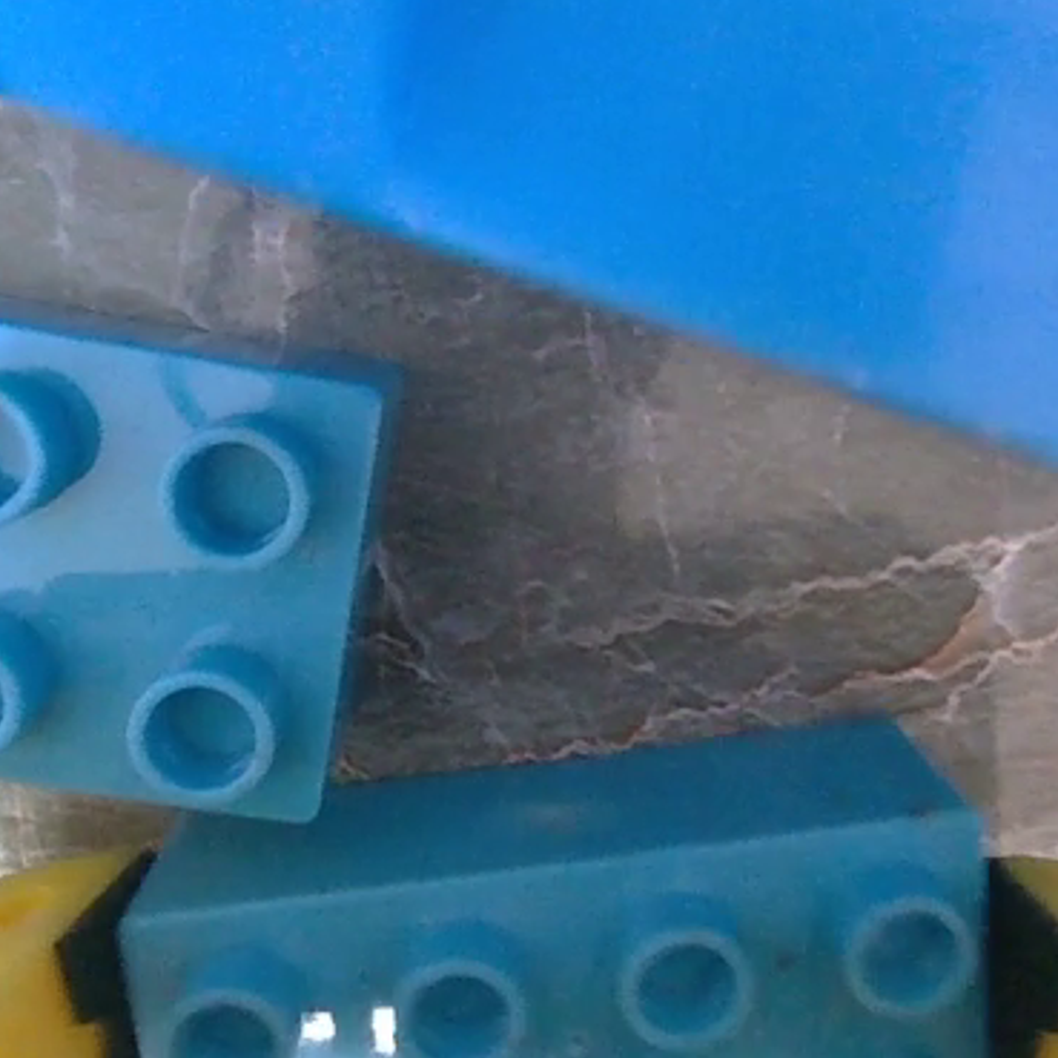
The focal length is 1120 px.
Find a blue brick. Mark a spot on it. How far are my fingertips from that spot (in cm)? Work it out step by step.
Where the fingertips would meet: at (569, 908), depth ≈ 9.3 cm
Blue brick: at (689, 961), depth ≈ 8.1 cm
Forward = object depth - fingertip depth = 8.1 - 9.3 = -1.2 cm
Right of the fingertips ≈ 0.9 cm
Down from the fingertips ≈ -0.1 cm
Total distance = √(forward² + right² + down²) = √((-1.2)² + 0.9² + (-0.1)²) = 1.5 cm
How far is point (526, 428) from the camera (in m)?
0.093
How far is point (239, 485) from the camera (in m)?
0.074
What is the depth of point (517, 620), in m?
0.096
